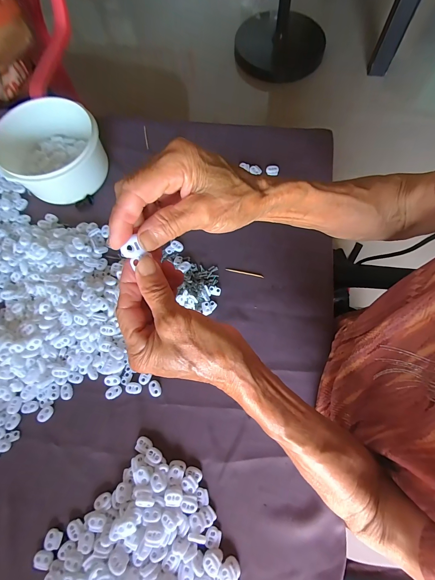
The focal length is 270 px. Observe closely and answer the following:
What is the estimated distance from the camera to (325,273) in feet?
1.339

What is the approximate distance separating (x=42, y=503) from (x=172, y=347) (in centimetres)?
33.9

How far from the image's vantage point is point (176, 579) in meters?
0.290

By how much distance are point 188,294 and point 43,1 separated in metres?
0.917

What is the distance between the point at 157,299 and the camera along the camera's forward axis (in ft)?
0.642

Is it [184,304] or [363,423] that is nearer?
[363,423]

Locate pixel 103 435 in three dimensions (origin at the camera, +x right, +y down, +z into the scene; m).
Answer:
(-0.156, 0.202, 0.362)

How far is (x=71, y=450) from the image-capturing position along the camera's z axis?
358 millimetres

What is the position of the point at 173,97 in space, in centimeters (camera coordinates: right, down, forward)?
(-32.0, -141.2, 215.1)

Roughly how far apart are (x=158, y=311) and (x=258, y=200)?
112mm

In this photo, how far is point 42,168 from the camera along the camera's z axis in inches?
19.38

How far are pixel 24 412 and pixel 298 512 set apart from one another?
1.279 ft

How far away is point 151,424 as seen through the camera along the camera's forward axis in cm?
36.3

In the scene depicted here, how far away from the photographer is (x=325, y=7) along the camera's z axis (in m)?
1.283

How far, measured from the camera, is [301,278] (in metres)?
0.418

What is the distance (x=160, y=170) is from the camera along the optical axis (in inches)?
7.09

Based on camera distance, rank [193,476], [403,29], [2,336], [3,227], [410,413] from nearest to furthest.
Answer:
[410,413], [193,476], [2,336], [3,227], [403,29]

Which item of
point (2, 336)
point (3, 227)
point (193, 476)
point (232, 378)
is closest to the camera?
point (232, 378)

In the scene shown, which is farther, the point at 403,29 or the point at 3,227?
the point at 403,29

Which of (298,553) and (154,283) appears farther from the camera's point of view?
(298,553)

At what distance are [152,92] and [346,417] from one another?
2436 mm

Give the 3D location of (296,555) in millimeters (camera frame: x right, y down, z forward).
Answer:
(95, 322, 295)

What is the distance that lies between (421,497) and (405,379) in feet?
0.336
